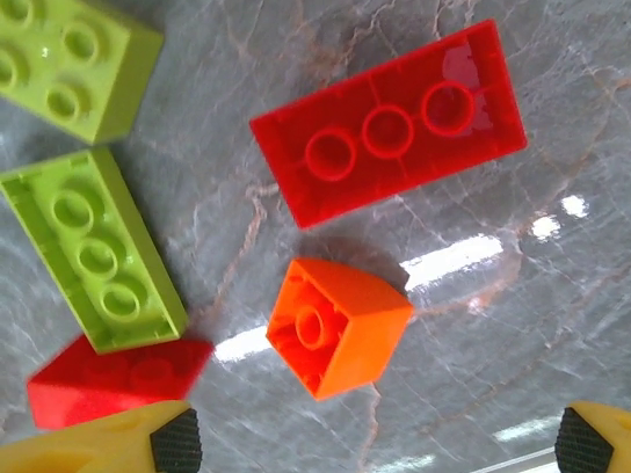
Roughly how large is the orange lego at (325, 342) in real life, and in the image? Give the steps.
Physical span ≈ 4.0 cm
Endpoints: (305, 386), (359, 271)
Span in the image = √((359 − 305)² + (386 − 271)²) = 127 px
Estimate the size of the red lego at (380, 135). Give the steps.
Physical span ≈ 6.3 cm
Endpoints: (276, 179), (510, 82)
Span in the image = √((510 − 276)² + (179 − 82)²) = 253 px
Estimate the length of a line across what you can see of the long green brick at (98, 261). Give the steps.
Physical span ≈ 6.3 cm
Endpoints: (50, 160), (138, 345)
Span in the image = √((138 − 50)² + (345 − 160)²) = 205 px
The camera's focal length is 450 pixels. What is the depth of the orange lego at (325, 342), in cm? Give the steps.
Depth = focal length × physical span / span in the image = 450 × 4.0 / 127 = 14.2 cm
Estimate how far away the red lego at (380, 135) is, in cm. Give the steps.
Depth = focal length × physical span / span in the image = 450 × 6.3 / 253 = 11.2 cm
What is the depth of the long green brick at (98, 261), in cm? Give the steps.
Depth = focal length × physical span / span in the image = 450 × 6.3 / 205 = 13.8 cm
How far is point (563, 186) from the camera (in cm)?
14.0
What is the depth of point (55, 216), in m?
0.136
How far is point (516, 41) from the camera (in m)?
0.125
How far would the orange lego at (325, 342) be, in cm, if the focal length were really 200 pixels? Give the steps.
Depth = focal length × physical span / span in the image = 200 × 4.0 / 127 = 6.3 cm
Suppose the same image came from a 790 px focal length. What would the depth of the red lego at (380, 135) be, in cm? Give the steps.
Depth = focal length × physical span / span in the image = 790 × 6.3 / 253 = 19.7 cm
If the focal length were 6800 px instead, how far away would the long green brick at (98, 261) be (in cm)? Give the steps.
Depth = focal length × physical span / span in the image = 6800 × 6.3 / 205 = 209.0 cm
